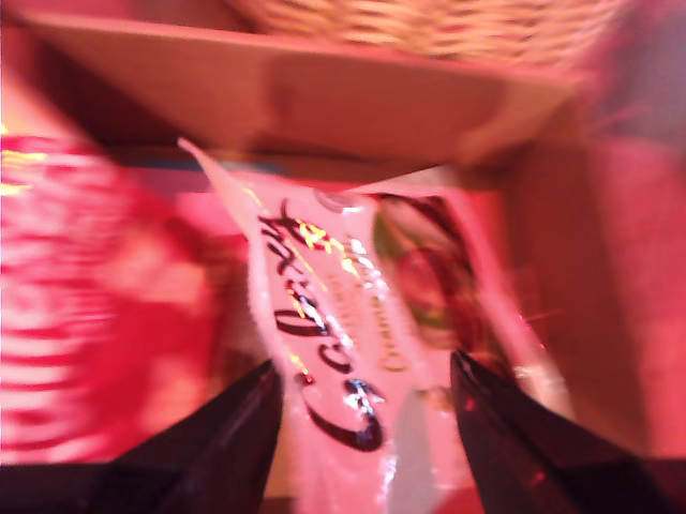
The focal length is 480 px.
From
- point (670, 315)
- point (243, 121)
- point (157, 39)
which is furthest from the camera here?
point (670, 315)

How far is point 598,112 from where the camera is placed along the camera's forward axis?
0.952 feet

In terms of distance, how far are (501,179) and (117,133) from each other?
170mm

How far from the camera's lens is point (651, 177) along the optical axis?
11.18 inches

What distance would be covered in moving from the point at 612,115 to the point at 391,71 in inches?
7.36

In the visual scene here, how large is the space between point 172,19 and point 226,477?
0.214m

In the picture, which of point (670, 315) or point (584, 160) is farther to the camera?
point (670, 315)

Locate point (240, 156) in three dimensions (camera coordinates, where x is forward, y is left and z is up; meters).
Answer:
(0.217, 0.049, 0.048)

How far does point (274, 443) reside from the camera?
11.8 cm

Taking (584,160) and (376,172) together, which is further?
(376,172)

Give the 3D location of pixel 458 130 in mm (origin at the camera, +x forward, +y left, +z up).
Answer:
(208, -46, 57)

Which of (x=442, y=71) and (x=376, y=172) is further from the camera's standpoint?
(x=376, y=172)

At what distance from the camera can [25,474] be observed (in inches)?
2.25

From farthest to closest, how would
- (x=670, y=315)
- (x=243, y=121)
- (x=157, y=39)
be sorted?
(x=670, y=315), (x=243, y=121), (x=157, y=39)

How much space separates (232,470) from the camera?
3.70 inches

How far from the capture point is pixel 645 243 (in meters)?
0.265

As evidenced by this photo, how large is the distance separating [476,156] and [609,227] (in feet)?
0.230

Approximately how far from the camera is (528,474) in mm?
86

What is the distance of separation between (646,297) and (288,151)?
0.646 feet

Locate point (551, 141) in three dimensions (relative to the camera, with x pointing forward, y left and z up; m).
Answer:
(0.198, -0.082, 0.049)

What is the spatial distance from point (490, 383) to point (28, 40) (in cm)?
16.9

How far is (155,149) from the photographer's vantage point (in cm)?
20.5

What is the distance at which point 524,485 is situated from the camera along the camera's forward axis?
8.8cm
